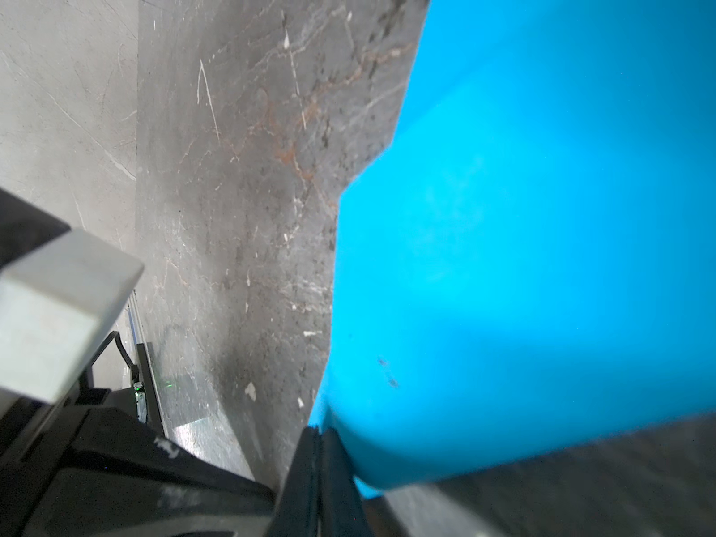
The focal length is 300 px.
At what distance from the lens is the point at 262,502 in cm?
12.0

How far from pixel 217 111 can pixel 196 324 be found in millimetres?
135

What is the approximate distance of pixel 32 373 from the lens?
0.194ft

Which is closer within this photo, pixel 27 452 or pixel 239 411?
pixel 27 452

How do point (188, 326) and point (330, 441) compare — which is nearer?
point (330, 441)

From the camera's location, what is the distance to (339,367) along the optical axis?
0.09m

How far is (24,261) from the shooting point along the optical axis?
57 millimetres

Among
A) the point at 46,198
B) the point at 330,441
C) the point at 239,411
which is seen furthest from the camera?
the point at 46,198

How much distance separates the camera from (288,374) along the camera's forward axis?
0.381ft

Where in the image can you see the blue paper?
(562, 233)

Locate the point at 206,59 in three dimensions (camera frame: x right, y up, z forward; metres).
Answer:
(-0.095, 0.122, 0.178)

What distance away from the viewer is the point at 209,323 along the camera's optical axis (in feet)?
0.61

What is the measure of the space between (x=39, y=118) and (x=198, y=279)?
1.588ft

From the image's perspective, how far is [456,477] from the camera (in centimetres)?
6.7

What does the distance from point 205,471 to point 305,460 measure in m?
0.07

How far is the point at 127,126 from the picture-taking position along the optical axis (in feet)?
1.58

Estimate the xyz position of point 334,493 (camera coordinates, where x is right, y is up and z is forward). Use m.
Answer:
(-0.006, -0.046, 0.066)

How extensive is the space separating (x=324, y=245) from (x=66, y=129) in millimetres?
604
